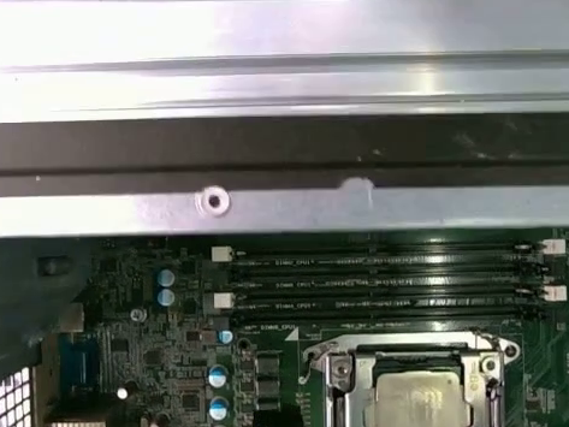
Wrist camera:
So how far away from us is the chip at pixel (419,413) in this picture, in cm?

Roughly 21.6 cm

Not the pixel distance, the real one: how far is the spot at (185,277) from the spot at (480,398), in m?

Roughly 0.147 m

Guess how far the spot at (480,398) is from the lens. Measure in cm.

Roughly 22.0 cm

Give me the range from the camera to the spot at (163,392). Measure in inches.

Roughly 8.5 in

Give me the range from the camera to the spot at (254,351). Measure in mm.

Roughly 220 mm

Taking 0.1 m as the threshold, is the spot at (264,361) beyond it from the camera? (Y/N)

Y

